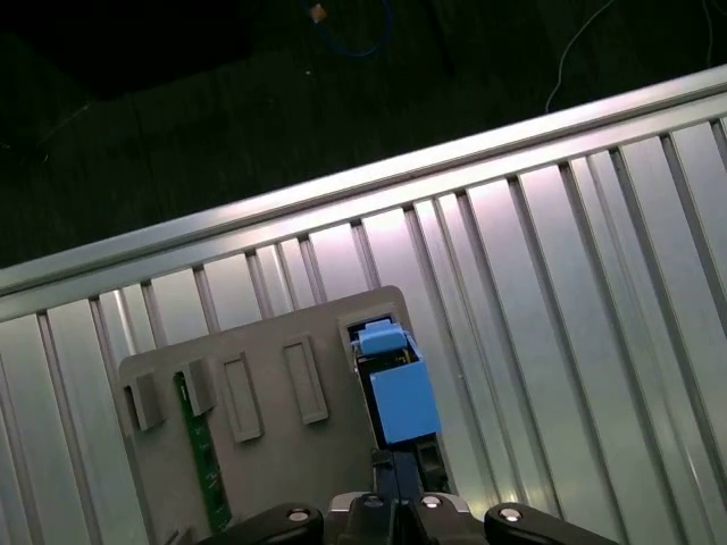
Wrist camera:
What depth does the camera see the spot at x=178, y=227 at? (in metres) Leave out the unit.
0.325

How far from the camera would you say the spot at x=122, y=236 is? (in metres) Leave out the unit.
0.325

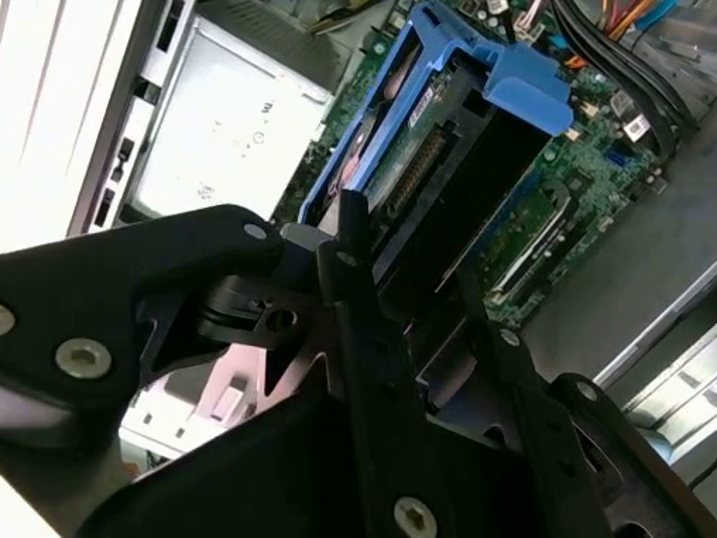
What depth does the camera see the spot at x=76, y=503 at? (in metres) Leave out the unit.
0.063

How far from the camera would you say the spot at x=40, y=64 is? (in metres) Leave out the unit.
0.448

